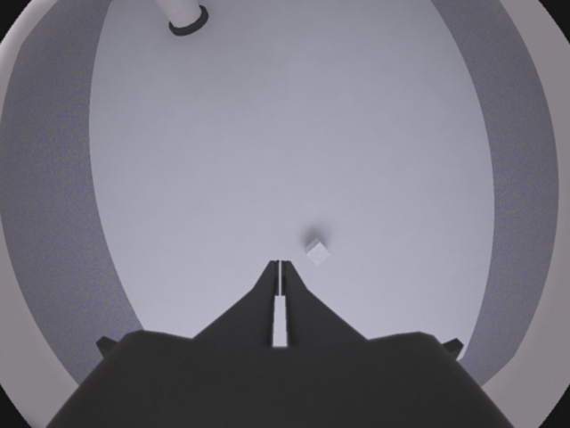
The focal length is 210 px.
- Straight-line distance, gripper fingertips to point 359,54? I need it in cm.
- Roughly 41.9 centimeters.
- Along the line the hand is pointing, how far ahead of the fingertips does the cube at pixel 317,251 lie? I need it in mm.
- Approximately 185 millimeters.
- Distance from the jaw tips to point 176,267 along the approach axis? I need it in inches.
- 8.3 inches from the fingertips.
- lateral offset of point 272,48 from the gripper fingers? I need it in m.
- Just about 0.017 meters left.
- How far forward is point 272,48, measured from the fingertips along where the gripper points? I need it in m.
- 0.211 meters from the fingertips.
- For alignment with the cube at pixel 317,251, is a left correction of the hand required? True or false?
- false
